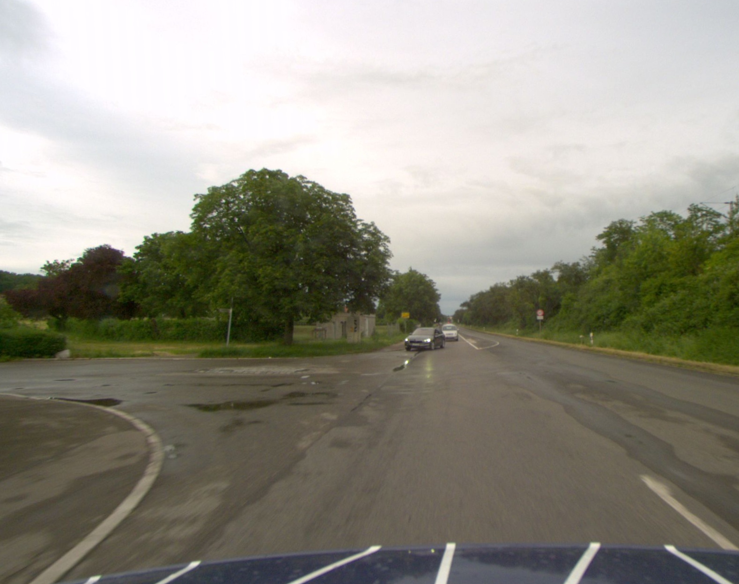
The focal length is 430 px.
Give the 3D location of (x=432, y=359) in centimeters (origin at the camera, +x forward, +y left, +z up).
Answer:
(1998, -318, -322)

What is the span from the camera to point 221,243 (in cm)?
2384

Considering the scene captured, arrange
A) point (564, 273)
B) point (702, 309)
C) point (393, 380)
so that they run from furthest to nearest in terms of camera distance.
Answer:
point (564, 273) → point (702, 309) → point (393, 380)

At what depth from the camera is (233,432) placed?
7.32m

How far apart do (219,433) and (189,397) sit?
410cm

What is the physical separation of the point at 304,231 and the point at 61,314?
189 feet

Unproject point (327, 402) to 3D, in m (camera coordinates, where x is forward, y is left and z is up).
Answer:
(9.66, 0.84, -2.47)

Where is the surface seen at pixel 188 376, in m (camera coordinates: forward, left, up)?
(15.04, 5.62, -2.80)

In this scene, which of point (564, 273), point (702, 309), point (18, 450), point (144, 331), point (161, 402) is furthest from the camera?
point (564, 273)

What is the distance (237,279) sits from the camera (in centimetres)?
2221

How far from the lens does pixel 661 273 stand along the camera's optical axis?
2533cm

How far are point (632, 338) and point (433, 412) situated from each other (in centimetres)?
2016

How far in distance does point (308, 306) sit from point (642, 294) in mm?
22021

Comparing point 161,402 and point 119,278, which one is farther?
point 119,278

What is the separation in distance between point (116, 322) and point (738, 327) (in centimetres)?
4796

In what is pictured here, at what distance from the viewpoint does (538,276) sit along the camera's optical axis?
4946 centimetres

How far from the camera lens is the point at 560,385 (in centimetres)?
1074

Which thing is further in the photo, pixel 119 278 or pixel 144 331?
pixel 119 278

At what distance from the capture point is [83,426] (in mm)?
8124

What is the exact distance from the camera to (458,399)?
9.08 meters

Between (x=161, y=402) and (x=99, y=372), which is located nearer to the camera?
(x=161, y=402)

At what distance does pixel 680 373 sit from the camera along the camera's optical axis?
13.2 metres

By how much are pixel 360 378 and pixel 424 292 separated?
51.3m
